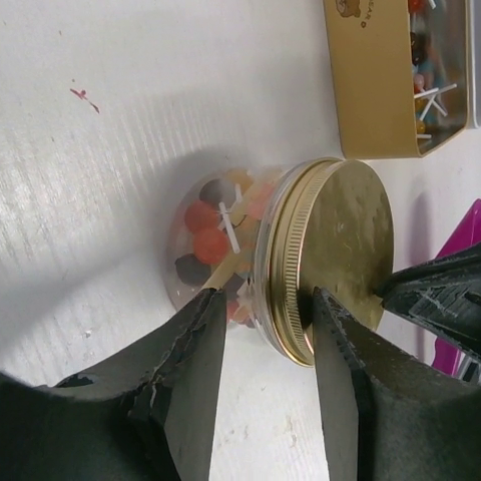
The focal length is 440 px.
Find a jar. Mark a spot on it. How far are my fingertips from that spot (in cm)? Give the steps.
Where the fingertips would meet: at (267, 298), depth: about 14.9 cm
Jar: at (282, 229), depth: about 14.0 cm
Forward = object depth - fingertip depth = 14.0 - 14.9 = -0.9 cm
Right of the fingertips: about 0.5 cm
Down from the fingertips: about -2.3 cm
Distance = sqrt(forward^2 + right^2 + down^2) = sqrt((-0.9)^2 + 0.5^2 + (-2.3)^2) = 2.5 cm
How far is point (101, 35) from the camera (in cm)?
14.7
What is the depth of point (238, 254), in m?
0.155
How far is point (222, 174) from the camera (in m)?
0.195
